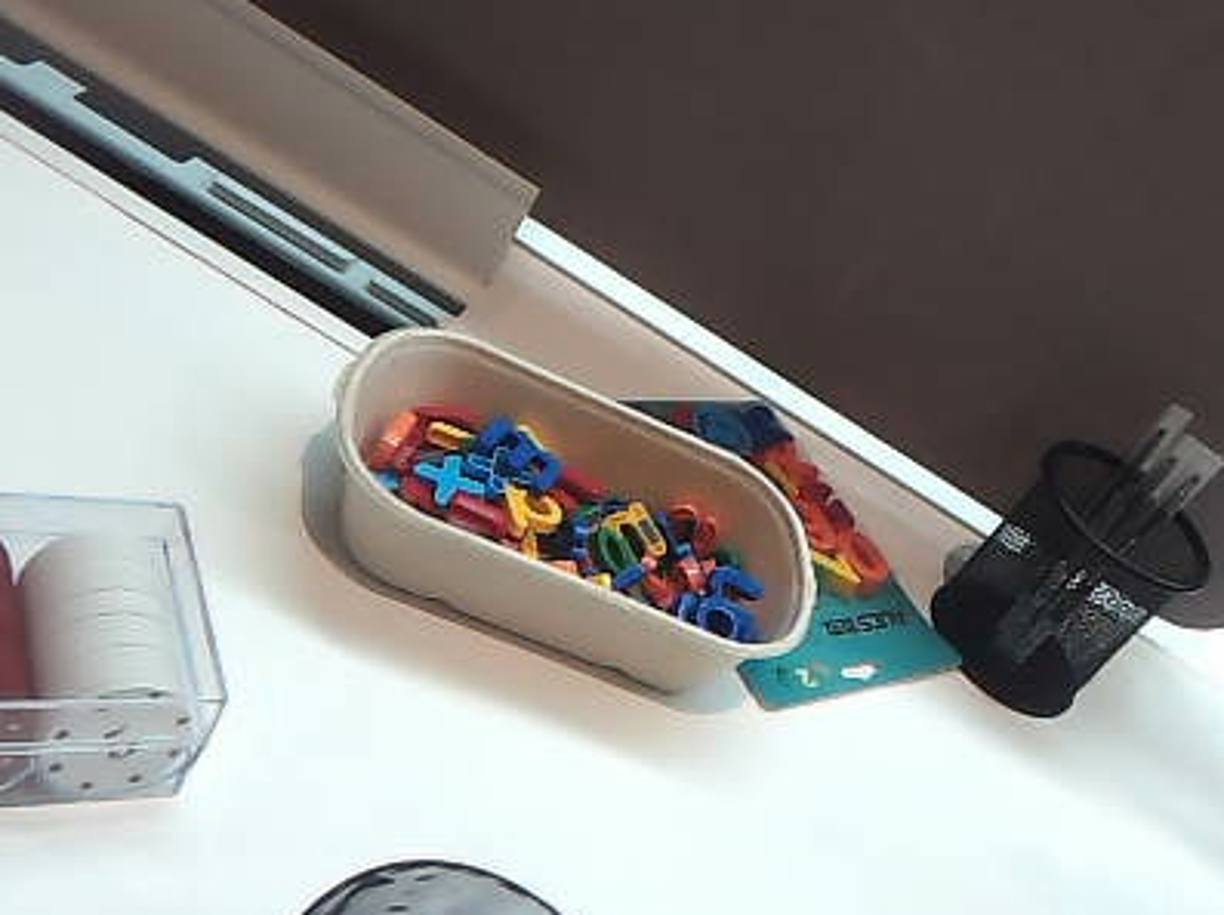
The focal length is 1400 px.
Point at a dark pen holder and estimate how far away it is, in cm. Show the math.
Position in the image: (1055, 593)
Edge pixels: (979, 686), (1122, 521)
Apparent span = sqrt((1122 - 979)^2 + (686 - 521)^2) = 218 px
Real span ≈ 10.1 cm
Depth = focal length * real span / apparent span = 1400 * 10.1 / 218 = 64.9 cm
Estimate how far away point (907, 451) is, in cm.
72.2
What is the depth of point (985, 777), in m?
0.60
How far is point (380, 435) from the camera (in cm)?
52.0
